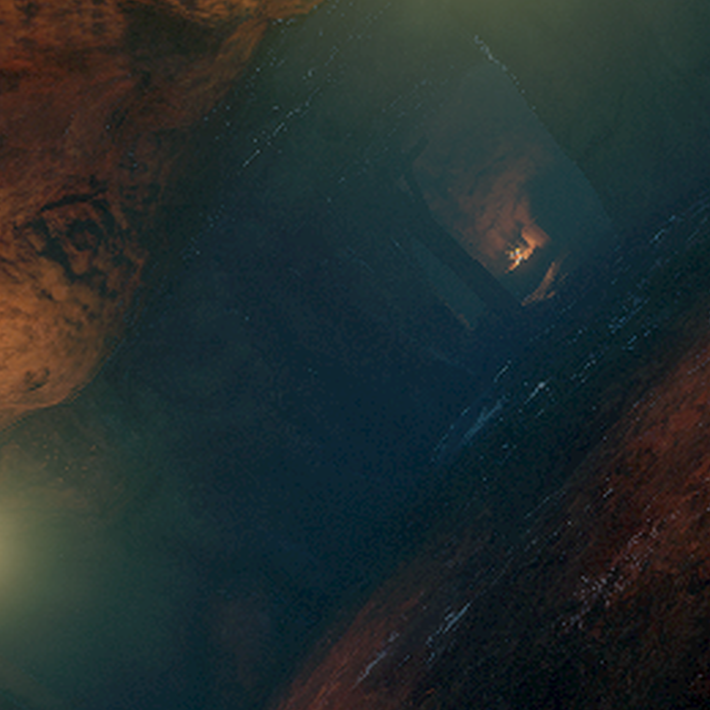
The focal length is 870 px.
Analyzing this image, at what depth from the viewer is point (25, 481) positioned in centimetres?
1306

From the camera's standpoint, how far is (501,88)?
2327cm

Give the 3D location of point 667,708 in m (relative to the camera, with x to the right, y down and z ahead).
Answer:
(1.53, 1.74, 3.91)

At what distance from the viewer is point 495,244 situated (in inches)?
988

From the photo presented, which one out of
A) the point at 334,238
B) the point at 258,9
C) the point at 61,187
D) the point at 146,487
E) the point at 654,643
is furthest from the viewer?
the point at 334,238

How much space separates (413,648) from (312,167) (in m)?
9.64

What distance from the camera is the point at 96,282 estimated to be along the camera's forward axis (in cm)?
1024

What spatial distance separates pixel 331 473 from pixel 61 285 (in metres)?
6.76

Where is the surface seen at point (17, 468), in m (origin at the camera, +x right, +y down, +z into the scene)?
(-4.52, 1.68, 12.94)

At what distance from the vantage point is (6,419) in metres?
11.5

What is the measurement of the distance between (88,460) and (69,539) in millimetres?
1551

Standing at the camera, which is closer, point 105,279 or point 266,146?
point 105,279

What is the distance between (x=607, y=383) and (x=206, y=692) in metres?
8.12

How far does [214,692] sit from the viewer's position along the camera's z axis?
12.8m

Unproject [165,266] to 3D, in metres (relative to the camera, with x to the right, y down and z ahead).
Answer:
(-2.25, -0.99, 11.80)

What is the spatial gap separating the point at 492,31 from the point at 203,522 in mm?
8846

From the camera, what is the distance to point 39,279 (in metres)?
9.47

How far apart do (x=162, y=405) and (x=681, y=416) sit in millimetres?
9912

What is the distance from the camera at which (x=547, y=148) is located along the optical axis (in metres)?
23.3

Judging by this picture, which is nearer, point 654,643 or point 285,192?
point 654,643

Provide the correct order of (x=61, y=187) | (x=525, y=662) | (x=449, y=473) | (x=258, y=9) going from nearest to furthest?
(x=525, y=662)
(x=258, y=9)
(x=61, y=187)
(x=449, y=473)

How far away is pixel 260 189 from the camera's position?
51.7 feet

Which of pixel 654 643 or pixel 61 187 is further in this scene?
pixel 61 187
